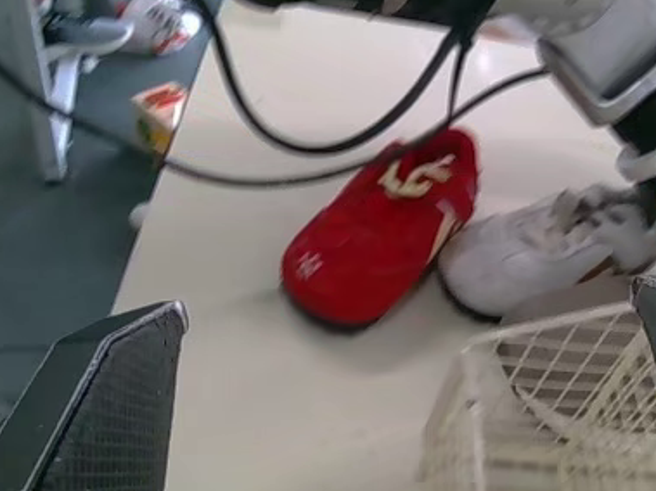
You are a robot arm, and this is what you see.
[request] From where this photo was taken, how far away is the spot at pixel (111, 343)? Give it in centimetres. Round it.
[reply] The camera is 8 cm from the spot at pixel (111, 343).
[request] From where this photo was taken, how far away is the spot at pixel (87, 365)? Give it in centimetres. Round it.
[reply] The camera is 7 cm from the spot at pixel (87, 365).
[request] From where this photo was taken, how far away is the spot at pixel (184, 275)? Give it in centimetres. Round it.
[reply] The camera is 41 cm from the spot at pixel (184, 275).
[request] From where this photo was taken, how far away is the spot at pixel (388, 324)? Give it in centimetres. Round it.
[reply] The camera is 41 cm from the spot at pixel (388, 324).
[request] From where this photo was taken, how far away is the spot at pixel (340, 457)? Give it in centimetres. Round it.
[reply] The camera is 34 cm from the spot at pixel (340, 457).
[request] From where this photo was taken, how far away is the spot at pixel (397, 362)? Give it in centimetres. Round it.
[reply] The camera is 39 cm from the spot at pixel (397, 362).
